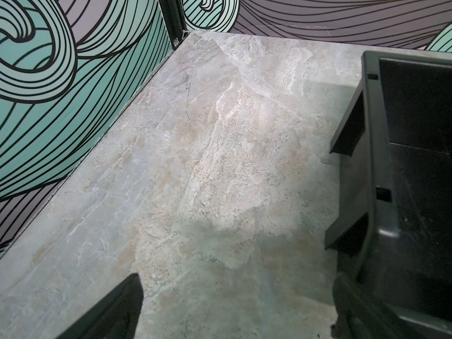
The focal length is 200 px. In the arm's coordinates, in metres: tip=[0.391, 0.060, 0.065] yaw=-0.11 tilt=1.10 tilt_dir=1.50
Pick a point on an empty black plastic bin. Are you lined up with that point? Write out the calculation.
Empty black plastic bin: pixel (372, 138)
Going straight down, the gripper lands at: (240, 296)
Gap right in the image ≈ 0.079 m
Gap up in the image ≈ 0.064 m
Image right, in the arm's axes = (cos(yaw), sin(yaw)) = (cos(-0.11), sin(-0.11)) = (0.994, -0.110)
Image up, in the arm's axes = (-sin(yaw), cos(yaw)) = (0.110, 0.994)
Move = gap right × image right + gap up × image up = 0.079 × (0.994, -0.110) + 0.064 × (0.110, 0.994) = (0.086, 0.055) m
New position = tip + move = (0.391, 0.060) + (0.086, 0.055) = (0.477, 0.115) m
Distance to move = √(0.086² + 0.055²) = 0.102 m
Lined up (within 0.02 m)? 0.102 ≥ 0.02, so no
